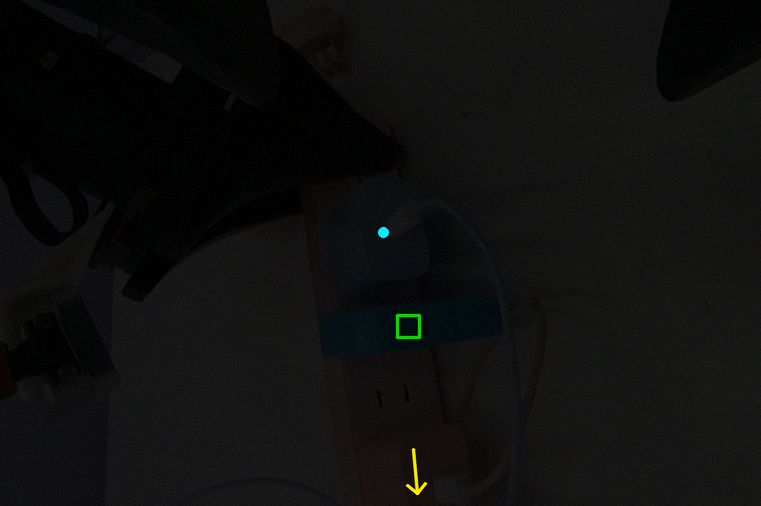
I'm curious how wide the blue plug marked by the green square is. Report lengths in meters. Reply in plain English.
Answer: Somewhere near 0.018 meters.
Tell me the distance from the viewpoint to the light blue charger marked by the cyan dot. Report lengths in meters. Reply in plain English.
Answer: The depth is 0.267 meters.
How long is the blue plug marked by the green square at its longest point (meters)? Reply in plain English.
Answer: It comes to about 0.076 meters.
